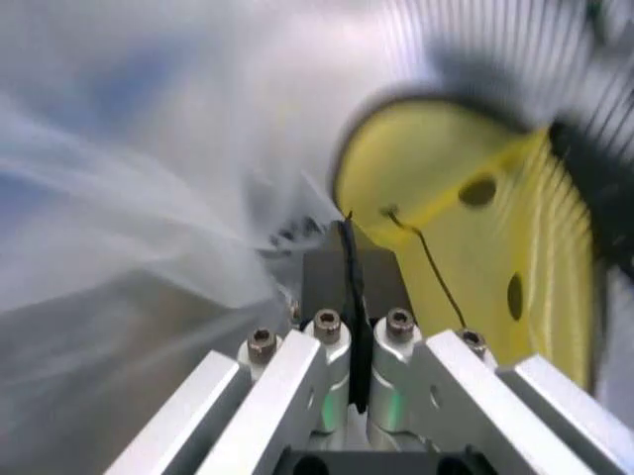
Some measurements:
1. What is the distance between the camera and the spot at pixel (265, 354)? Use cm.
8.5 cm or so.
